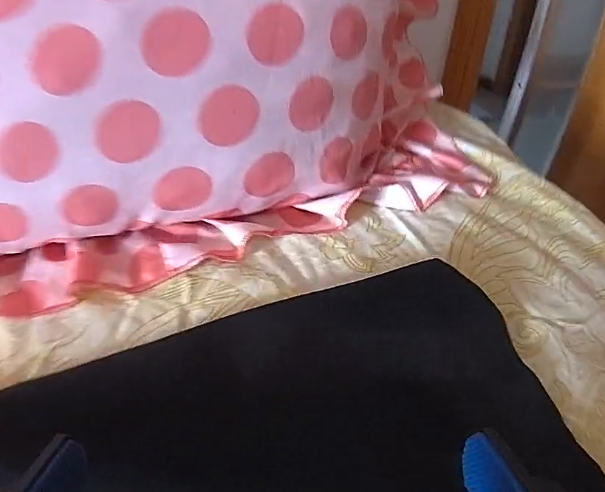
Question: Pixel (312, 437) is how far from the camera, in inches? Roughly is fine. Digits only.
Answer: 6

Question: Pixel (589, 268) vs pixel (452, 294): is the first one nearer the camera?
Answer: No

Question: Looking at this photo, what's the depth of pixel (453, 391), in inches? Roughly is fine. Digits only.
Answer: 7

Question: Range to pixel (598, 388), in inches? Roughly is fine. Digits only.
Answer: 7

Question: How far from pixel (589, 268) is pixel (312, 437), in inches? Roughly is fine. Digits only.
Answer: 8

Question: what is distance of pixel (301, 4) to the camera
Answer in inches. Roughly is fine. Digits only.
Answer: 7

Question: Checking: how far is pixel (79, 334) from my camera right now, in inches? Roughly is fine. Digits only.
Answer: 7

